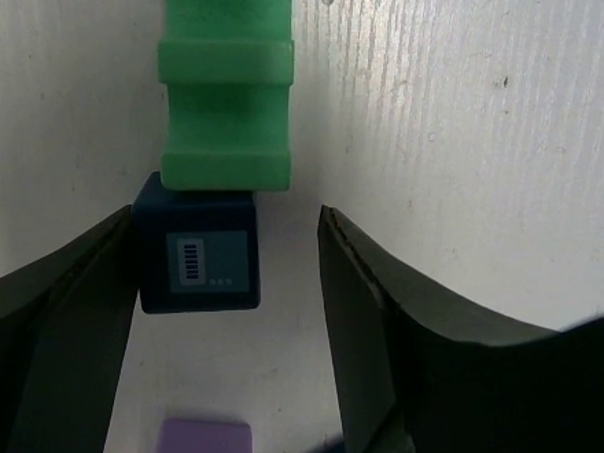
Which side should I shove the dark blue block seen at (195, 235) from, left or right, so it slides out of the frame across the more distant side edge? Left
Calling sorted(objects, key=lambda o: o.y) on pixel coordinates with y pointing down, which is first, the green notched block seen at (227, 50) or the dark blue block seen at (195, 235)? The green notched block
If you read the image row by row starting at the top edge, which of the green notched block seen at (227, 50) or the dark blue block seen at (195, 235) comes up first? The green notched block
